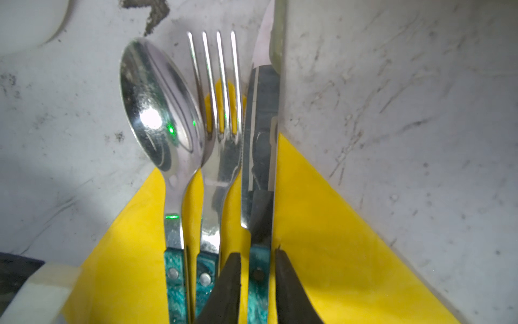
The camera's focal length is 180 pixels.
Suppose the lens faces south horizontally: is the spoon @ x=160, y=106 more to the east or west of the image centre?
east

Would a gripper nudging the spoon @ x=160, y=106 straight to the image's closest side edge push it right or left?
left

